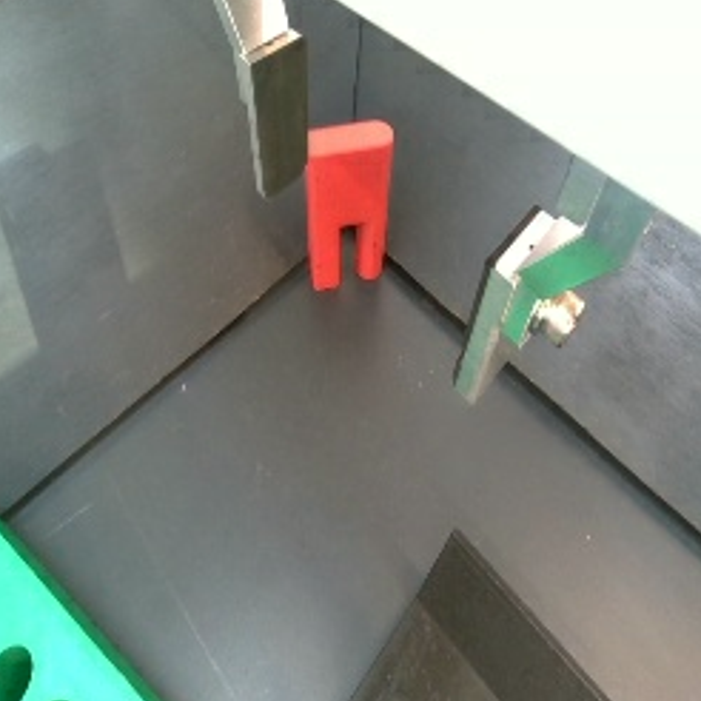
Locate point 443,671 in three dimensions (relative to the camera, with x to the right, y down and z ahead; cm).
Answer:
(5.1, 13.3, 24.6)

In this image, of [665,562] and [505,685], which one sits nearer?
[505,685]

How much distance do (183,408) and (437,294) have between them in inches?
8.22

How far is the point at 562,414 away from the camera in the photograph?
326 mm

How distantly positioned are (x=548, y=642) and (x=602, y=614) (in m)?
0.07

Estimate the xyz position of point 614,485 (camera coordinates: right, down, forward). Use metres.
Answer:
(0.180, 0.069, 0.306)

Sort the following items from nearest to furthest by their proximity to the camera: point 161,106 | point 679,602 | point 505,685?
1. point 505,685
2. point 679,602
3. point 161,106

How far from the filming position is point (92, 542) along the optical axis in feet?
0.91

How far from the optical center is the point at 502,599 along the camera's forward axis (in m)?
0.24

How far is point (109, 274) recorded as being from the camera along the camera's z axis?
11.99 inches

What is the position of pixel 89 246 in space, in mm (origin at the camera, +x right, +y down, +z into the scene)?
(-178, -53, 297)

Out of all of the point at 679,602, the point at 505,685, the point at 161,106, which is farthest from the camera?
the point at 161,106

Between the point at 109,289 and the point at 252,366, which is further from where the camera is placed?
the point at 252,366

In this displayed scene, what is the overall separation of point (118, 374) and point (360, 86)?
278mm

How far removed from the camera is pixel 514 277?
103mm

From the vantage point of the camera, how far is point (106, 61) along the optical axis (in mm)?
300

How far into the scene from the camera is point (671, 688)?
0.25m

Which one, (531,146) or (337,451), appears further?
(531,146)

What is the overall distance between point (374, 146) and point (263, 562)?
220 millimetres

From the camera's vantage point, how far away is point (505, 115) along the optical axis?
1.137 feet

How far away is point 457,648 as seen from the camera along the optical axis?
251 millimetres

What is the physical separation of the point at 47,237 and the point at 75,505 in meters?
0.13

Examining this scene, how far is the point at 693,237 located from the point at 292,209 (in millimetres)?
286
